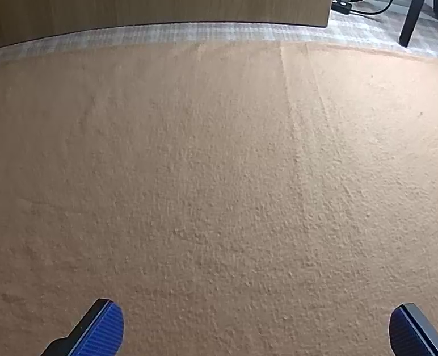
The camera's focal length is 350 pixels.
For pixel column 263, row 313 and pixel column 412, row 123, whose distance to the camera is larger?

Pixel column 412, row 123.

Is it the case that the peach blanket at column 231, row 186 lies farther from the camera than pixel column 347, row 260?

Yep.

Pixel column 92, row 261 to the peach blanket at column 231, row 186, how far in centimeters?

12.3 cm.

